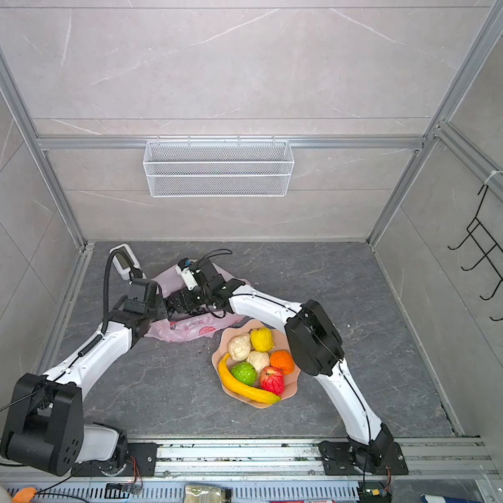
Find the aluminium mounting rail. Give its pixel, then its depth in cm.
(283, 472), 74.2 cm
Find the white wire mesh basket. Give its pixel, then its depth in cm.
(169, 172), 90.1 cm
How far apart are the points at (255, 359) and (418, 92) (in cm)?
86.9
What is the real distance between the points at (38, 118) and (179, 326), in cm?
73.9
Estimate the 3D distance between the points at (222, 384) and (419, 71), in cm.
97.4
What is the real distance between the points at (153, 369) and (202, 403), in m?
0.17
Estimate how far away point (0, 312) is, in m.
0.81
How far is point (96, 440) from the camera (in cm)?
57.5
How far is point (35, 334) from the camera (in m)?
0.97
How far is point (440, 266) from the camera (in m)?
0.93
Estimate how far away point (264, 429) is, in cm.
80.0
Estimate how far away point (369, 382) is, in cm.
87.6
